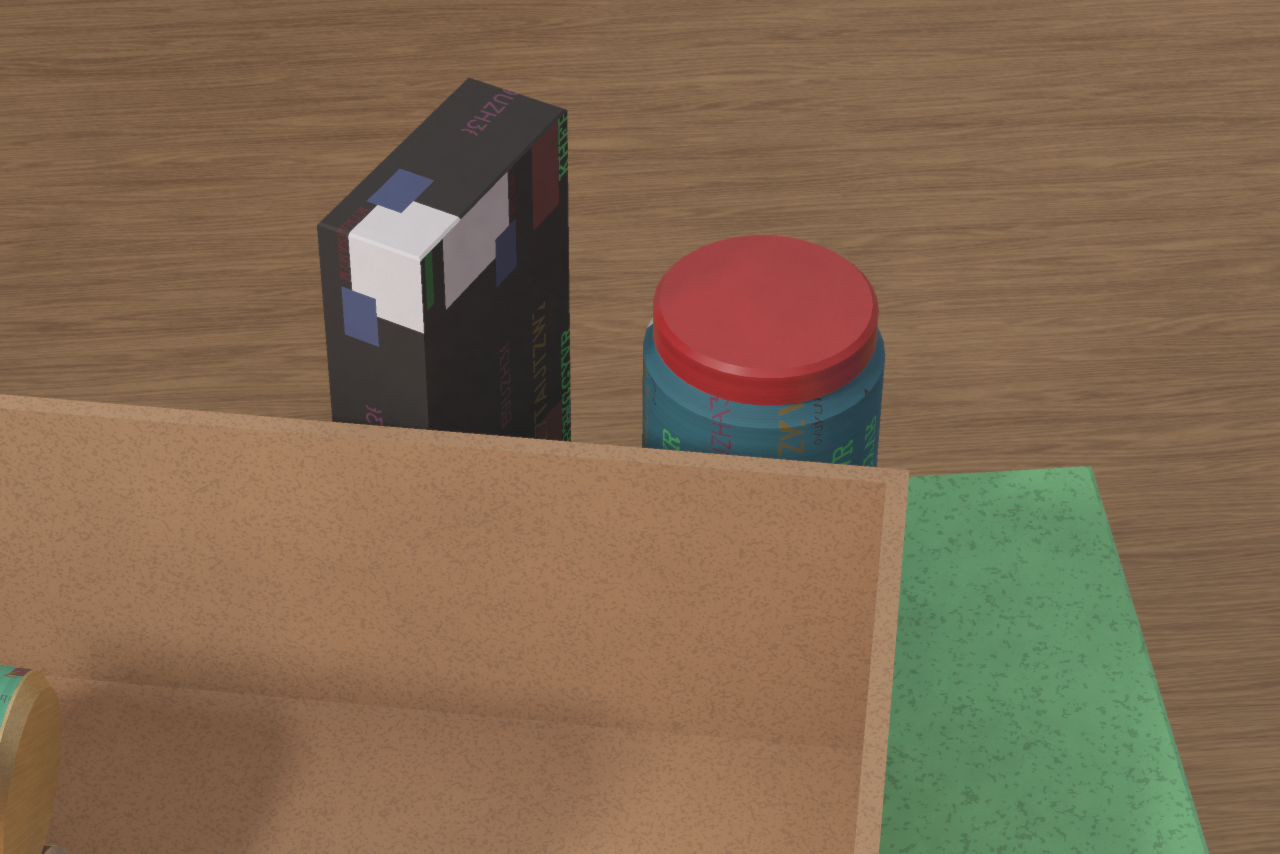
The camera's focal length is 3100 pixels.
farthest of the surface at <868, 185> and the surface at <365, 663> = The surface at <868, 185>.
depth gap the surface at <911, 320> vs the surface at <553, 601> = 1.170 meters.
sensor-to-surface at <241, 644> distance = 1.002 meters.
the surface at <365, 663> distance from the surface at <553, 601> = 0.071 meters.
deeper object, the surface at <62, 392> vs the surface at <879, 623> = The surface at <62, 392>.
range the surface at <911, 320> to the surface at <62, 392> = 0.581 meters.
d(the surface at <879, 623>, the surface at <241, 644>) = 0.233 meters.
